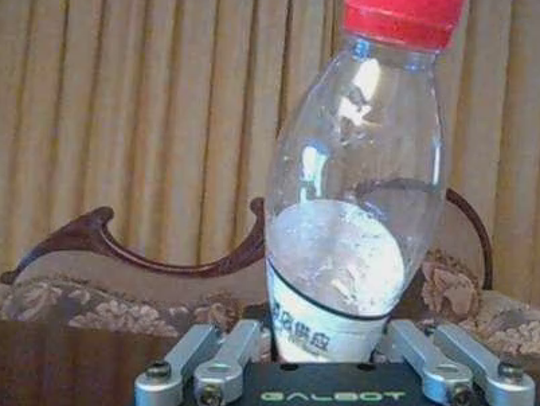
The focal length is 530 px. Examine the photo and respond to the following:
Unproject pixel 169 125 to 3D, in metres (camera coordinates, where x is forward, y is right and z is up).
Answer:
(2.390, -0.450, 0.350)

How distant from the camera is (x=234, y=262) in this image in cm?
185.0

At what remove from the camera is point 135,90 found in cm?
240.0

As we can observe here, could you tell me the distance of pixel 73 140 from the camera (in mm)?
2442

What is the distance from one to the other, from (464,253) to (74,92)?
5.997 ft

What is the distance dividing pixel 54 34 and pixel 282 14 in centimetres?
105.7

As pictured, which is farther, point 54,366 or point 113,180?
point 113,180

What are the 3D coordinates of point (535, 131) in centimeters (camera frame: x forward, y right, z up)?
(228.4, 118.4, 32.1)

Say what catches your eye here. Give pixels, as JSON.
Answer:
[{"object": "bottle", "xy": [357, 218]}]

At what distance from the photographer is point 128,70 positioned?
2.40 meters

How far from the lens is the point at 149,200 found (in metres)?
2.40

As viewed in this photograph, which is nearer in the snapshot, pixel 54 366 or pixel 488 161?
pixel 54 366

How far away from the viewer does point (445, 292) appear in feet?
4.91

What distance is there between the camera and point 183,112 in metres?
2.38

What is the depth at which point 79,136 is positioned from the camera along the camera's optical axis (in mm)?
2439

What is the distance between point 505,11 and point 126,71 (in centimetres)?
173.4

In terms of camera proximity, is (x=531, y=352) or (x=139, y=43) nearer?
(x=531, y=352)

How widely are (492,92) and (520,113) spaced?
0.520 ft
